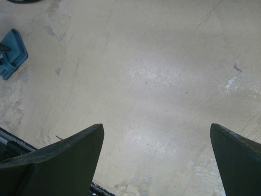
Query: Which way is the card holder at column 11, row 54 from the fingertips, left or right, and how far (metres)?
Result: left 0.333
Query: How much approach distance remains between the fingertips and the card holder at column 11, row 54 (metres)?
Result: 0.274
